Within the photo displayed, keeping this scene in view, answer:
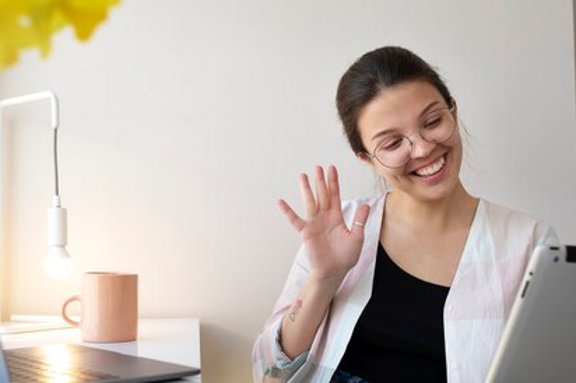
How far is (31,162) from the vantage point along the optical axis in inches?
70.2

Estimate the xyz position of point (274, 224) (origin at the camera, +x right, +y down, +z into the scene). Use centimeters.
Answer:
(-3, 8, 181)

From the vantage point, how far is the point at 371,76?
4.94 feet

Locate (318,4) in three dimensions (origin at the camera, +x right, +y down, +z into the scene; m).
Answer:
(0.07, -0.43, 1.84)

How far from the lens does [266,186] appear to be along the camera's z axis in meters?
1.81

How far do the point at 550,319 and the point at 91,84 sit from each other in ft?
3.81

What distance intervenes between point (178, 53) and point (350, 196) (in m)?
0.51

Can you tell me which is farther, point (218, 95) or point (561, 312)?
point (218, 95)

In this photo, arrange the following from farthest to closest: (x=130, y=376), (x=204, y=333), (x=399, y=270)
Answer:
(x=204, y=333) → (x=399, y=270) → (x=130, y=376)

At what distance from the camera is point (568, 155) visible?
1862mm

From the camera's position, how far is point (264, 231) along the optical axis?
5.94 feet

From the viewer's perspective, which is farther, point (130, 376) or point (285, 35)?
point (285, 35)

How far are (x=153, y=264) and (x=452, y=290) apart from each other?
2.34 ft

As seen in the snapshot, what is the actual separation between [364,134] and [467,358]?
0.47 m

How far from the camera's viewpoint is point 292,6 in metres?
1.84

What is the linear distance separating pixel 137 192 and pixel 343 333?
646 millimetres

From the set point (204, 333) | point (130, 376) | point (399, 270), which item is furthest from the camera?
point (204, 333)

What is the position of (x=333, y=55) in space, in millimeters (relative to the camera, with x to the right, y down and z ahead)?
(106, -316, 1843)

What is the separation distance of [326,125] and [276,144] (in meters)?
0.12

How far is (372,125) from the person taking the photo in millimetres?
1493

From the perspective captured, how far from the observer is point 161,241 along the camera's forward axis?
179cm

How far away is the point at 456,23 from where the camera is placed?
1.87 meters

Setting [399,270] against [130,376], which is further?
[399,270]
